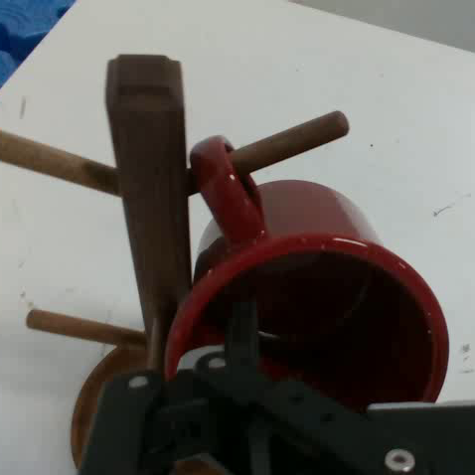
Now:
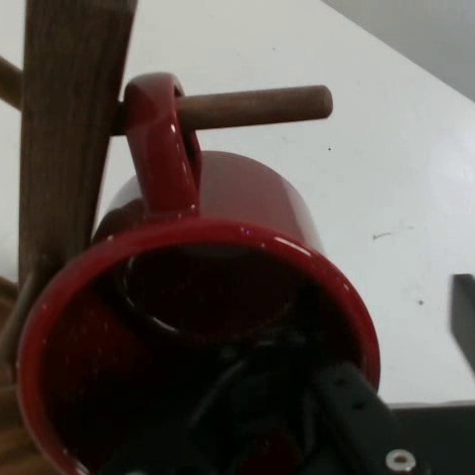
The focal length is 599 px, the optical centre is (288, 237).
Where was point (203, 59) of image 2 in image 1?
[237, 99]
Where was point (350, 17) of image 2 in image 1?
[360, 14]
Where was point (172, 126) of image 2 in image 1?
[231, 176]
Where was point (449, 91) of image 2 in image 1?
[472, 57]
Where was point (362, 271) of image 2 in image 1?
[432, 248]
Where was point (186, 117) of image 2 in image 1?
[240, 165]
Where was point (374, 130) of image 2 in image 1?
[409, 116]
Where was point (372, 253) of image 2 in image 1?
[437, 229]
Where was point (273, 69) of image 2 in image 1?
[302, 88]
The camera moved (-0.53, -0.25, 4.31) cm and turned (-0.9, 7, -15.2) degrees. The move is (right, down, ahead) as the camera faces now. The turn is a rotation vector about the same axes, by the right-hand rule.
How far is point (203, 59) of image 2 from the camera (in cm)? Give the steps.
Match in image 1: (237, 99)
Lens distortion: small
With the camera's turn undone = (237, 99) rotated by (0.9, -7, 15.2) degrees = (203, 69)
Disparity in y = 69 - 59 = 10 px
Pixels from centre = 69 - 237 = -168 px
Depth = (focal length * move down - pixels from centre * move ahead) / disparity = (599 * (-0.25) - (-168) * 4.31) / 10 = (-149.75 - (-724.08)) / 10 = 574.33 / 10 = 57.4 cm
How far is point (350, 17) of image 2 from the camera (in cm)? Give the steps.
Match in image 1: (360, 14)
Lens distortion: small
With the camera's turn undone = (360, 14) rotated by (0.9, -7, 15.2) degrees = (344, 23)
Disparity in x = 344 - 350 = -6 px, too small to triangulate
Depth by eye ≈ 104.9 cm
